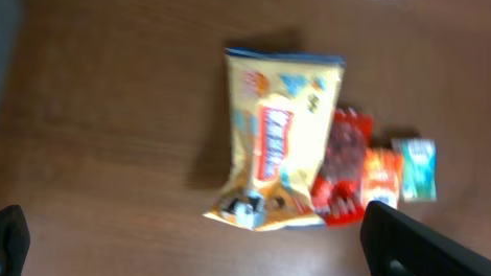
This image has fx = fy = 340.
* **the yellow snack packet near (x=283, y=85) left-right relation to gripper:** Right.
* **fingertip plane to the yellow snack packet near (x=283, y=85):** 30.2 cm.
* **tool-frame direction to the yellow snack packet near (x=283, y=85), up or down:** Down.
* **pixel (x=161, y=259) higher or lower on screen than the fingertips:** Lower.
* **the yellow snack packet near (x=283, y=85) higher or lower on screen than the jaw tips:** Higher.
